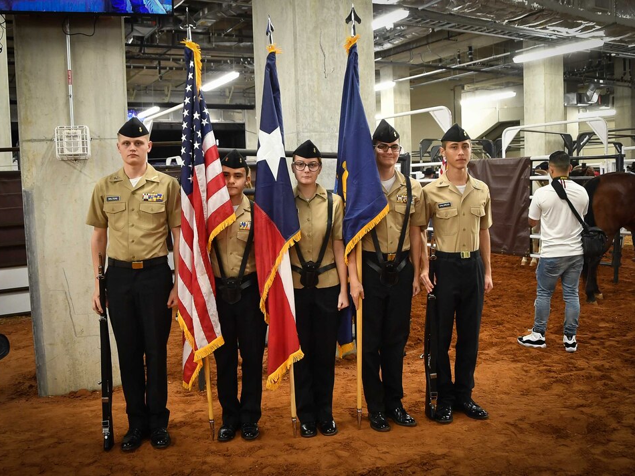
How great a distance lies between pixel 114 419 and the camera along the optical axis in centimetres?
415

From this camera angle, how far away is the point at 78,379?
4896 mm

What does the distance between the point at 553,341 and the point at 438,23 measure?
9.50 metres

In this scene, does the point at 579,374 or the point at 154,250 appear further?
the point at 579,374

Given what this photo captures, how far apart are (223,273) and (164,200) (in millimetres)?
607

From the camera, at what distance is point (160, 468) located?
3351 millimetres

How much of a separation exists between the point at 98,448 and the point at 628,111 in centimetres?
2477

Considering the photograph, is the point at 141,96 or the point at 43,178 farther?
the point at 141,96

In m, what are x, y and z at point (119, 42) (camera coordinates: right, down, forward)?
(-1.66, -1.64, 4.83)

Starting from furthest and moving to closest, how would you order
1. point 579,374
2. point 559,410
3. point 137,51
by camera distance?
point 137,51
point 579,374
point 559,410

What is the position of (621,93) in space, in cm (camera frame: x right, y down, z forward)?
(1200, -569, 2327)

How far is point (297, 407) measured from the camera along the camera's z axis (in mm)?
3803

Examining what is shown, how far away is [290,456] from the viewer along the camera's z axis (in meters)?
3.45

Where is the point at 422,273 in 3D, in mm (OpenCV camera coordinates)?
(705, 236, 3933)

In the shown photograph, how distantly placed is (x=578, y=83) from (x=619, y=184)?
16878mm

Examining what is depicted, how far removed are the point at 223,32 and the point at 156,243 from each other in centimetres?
1348

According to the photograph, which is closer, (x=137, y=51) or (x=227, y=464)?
(x=227, y=464)

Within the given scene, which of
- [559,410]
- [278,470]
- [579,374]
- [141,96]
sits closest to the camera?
[278,470]

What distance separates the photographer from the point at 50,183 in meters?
4.69

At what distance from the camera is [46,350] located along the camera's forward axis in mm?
4801

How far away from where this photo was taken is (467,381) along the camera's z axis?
404cm

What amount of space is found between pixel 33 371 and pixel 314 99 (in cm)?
384

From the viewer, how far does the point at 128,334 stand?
361 centimetres
